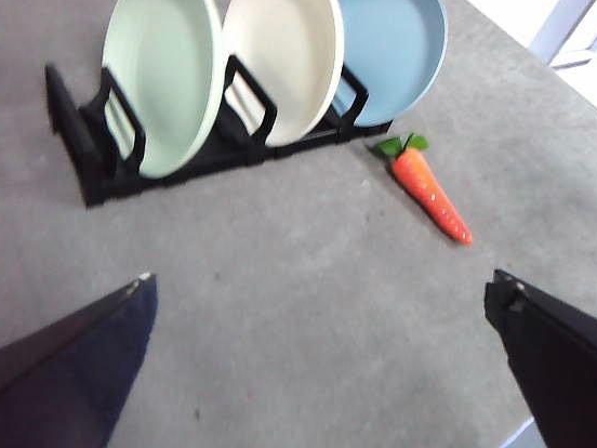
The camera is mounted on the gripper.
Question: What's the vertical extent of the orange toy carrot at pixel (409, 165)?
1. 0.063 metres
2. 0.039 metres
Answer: 2

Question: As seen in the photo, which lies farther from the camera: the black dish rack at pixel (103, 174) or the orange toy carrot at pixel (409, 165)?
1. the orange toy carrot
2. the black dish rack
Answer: 1

